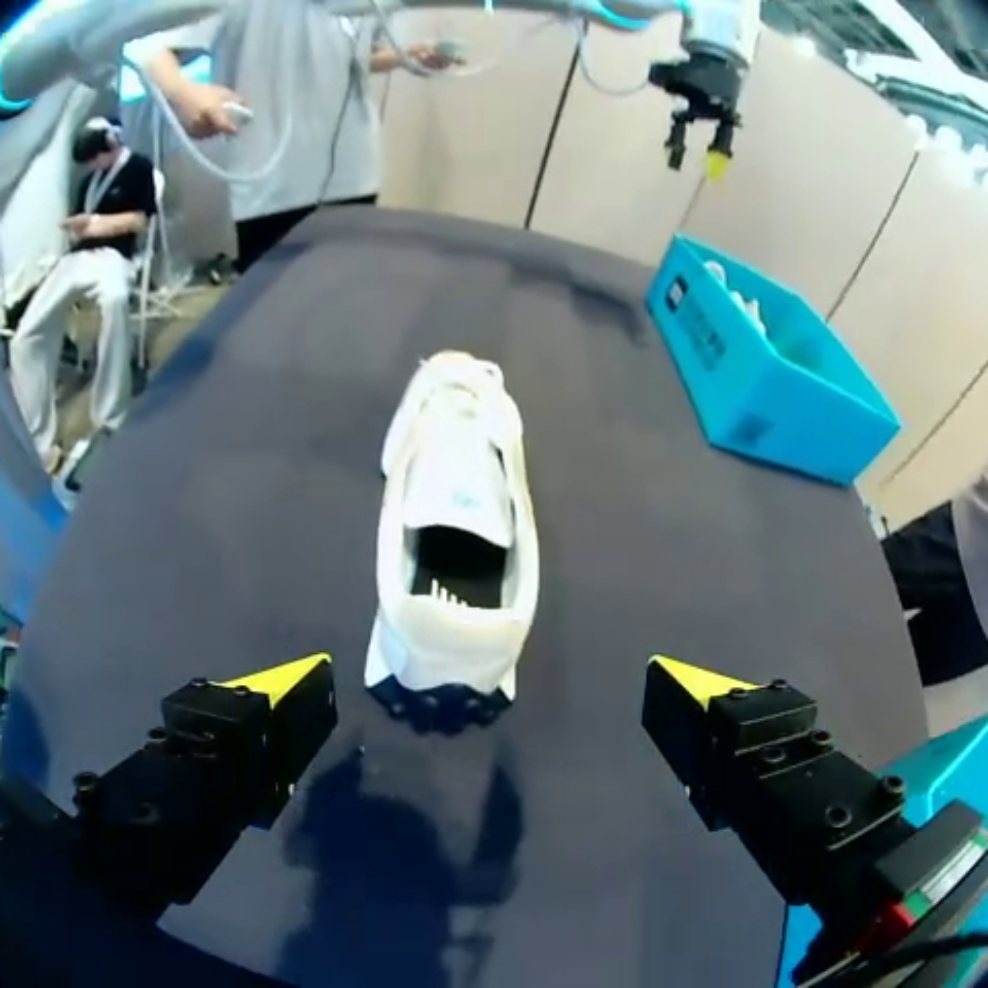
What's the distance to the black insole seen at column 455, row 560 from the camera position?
0.273 metres
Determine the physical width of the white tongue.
0.054 metres
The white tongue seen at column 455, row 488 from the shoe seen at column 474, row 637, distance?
0.089 metres
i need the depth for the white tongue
0.233 metres
